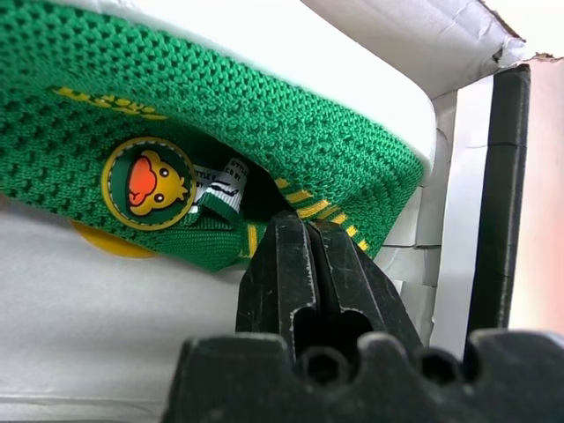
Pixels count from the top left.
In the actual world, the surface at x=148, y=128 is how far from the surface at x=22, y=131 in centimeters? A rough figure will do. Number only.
3
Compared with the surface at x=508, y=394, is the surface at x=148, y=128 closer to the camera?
No
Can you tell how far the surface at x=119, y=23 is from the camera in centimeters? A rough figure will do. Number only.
7
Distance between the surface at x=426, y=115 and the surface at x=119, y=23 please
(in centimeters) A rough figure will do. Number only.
10
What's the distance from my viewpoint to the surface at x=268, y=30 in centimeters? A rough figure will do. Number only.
8
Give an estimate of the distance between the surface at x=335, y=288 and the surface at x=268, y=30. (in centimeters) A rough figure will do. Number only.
6
